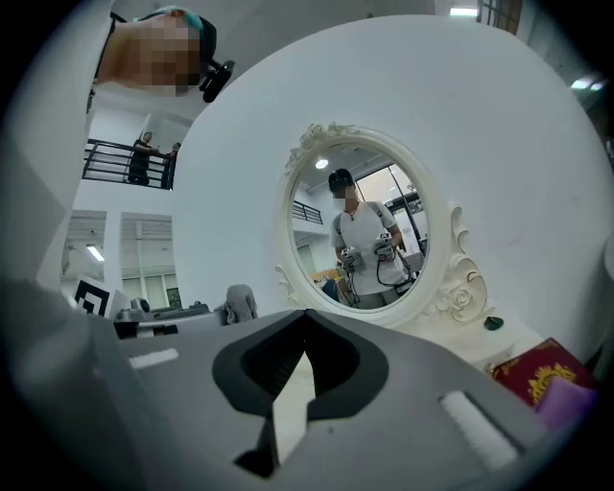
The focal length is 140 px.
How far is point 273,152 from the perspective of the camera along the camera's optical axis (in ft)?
1.87

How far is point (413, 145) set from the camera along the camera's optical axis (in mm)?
310

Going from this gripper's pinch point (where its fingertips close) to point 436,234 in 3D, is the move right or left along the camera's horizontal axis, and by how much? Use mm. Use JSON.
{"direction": "right", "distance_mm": 339}

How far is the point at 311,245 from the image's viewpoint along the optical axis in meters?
0.54

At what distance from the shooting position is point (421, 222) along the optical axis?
345mm

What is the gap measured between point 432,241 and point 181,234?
1.92 meters

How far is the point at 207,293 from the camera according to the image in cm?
91.2

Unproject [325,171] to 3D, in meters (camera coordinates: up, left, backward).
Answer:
(0.261, -0.069, -0.499)

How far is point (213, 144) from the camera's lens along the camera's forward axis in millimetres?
925

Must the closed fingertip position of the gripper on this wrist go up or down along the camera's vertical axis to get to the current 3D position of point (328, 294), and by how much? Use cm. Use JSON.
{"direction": "down", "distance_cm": 13.6}

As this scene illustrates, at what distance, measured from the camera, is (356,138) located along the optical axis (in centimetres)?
39.3

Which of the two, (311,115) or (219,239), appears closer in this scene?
(311,115)

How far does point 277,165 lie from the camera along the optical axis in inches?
21.91

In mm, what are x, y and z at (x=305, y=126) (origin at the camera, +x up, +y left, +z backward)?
(464, 5, -489)

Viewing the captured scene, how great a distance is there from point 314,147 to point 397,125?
286 millimetres

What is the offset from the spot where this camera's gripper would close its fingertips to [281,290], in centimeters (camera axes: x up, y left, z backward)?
(-13.5, 9.2, -44.1)

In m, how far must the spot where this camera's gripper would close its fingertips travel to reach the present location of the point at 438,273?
0.39

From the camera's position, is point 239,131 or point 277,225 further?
point 239,131

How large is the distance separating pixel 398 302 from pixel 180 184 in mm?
2310

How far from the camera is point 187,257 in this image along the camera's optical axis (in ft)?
3.79

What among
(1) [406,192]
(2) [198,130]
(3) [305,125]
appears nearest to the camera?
(1) [406,192]

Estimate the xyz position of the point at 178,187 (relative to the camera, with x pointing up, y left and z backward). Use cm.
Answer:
(71.4, 166.6, -145.9)

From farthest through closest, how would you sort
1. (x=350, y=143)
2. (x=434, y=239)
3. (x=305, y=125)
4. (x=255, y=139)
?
(x=255, y=139) > (x=305, y=125) > (x=350, y=143) > (x=434, y=239)

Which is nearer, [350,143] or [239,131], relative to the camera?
[350,143]

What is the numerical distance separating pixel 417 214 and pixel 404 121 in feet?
0.97

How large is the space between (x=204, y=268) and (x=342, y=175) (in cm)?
106.2

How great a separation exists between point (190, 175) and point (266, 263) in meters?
1.44
